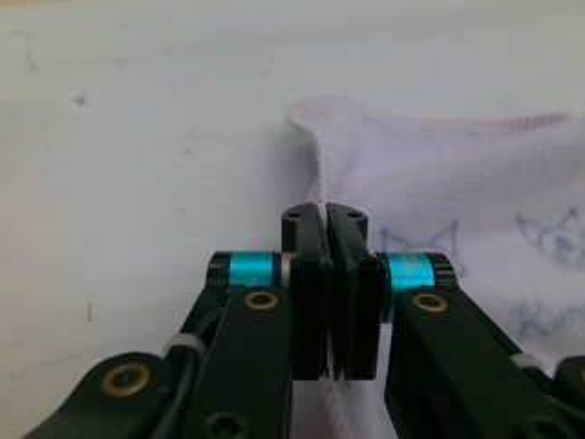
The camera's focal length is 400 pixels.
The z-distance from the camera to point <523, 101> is 19.6 cm.
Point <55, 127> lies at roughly 15.8 cm from the camera.
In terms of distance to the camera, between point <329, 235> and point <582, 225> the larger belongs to point <582, 225>.
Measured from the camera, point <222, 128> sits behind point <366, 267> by 9.1 cm.
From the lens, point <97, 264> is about 12.4 cm away.
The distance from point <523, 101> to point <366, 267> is 17.0 cm.
